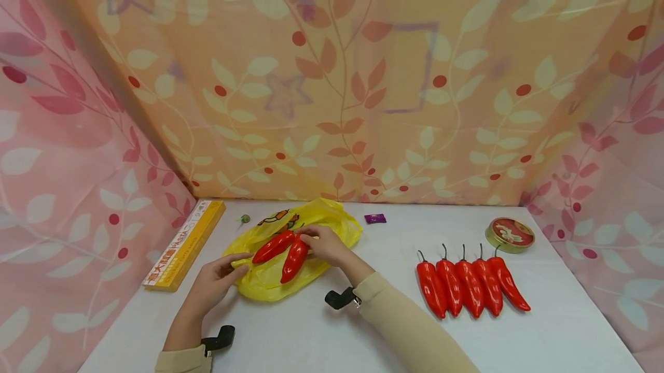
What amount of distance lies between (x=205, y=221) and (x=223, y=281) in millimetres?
283

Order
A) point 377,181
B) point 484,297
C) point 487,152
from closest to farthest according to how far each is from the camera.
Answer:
1. point 484,297
2. point 487,152
3. point 377,181

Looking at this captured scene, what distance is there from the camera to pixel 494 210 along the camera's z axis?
725 millimetres

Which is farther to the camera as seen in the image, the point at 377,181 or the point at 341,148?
the point at 377,181

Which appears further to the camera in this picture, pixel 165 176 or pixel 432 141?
pixel 165 176

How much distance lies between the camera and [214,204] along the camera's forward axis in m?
0.724

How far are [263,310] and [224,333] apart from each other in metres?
0.083

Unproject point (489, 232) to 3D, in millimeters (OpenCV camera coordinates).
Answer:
(412, 135, 641)

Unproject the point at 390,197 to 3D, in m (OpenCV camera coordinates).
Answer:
(0.173, 0.037, 0.731)

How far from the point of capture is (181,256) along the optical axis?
23.07 inches

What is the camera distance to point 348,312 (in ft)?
1.673

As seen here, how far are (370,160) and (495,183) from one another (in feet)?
1.163

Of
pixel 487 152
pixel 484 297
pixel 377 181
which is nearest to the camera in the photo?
pixel 484 297

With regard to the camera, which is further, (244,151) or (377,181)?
(377,181)

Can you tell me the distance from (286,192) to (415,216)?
1.266 feet

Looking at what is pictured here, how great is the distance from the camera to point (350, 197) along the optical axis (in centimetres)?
74.7

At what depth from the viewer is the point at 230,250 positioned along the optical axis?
23.07 inches

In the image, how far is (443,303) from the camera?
50.0cm

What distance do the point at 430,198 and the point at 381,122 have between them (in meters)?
0.326

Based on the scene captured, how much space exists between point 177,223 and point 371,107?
0.630m

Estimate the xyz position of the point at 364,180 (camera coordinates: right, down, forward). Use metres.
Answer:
(0.089, -0.019, 0.680)

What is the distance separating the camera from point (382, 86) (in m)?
0.482

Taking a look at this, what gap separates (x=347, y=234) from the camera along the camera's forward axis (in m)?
0.630
